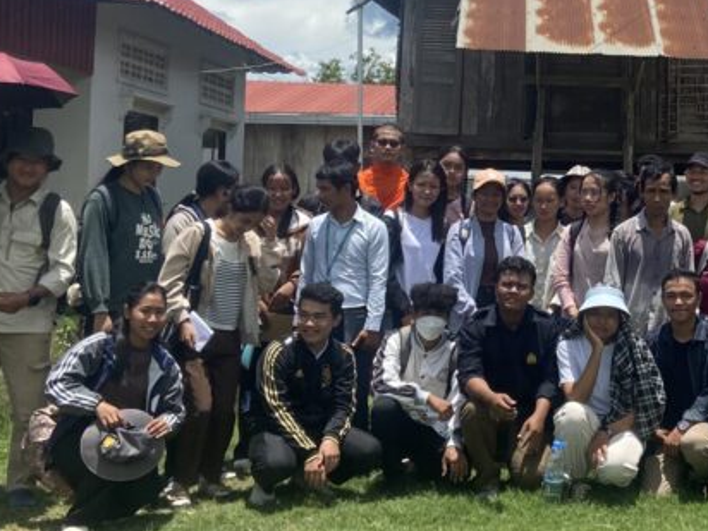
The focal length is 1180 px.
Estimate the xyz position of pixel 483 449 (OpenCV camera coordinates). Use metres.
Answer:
(0.69, 0.97, 6.25)

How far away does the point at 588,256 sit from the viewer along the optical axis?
6.75m

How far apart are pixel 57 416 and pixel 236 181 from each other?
1.61 m

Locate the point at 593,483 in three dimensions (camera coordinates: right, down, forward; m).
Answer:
(1.28, 1.17, 6.27)

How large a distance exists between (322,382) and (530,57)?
361 inches

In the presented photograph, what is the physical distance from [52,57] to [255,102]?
1752 cm

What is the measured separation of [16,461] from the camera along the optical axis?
260 inches

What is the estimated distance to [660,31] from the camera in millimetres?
11853

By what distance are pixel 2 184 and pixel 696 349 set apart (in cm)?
375

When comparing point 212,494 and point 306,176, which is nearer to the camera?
point 212,494

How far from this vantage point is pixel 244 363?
691 cm

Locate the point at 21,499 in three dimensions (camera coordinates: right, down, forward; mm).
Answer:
(-1675, 1192, 6515)

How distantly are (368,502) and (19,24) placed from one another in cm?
853

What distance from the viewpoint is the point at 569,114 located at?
14.7 meters

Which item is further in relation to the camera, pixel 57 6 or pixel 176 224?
pixel 57 6

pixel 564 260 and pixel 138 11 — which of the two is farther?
pixel 138 11

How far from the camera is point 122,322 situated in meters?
6.10

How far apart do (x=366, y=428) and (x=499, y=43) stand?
6104 mm

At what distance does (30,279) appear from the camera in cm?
637

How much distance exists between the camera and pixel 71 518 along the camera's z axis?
235 inches

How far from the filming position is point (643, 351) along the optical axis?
620 centimetres

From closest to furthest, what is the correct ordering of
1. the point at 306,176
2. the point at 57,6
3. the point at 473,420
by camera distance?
1. the point at 473,420
2. the point at 57,6
3. the point at 306,176

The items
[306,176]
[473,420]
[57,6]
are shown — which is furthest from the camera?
[306,176]
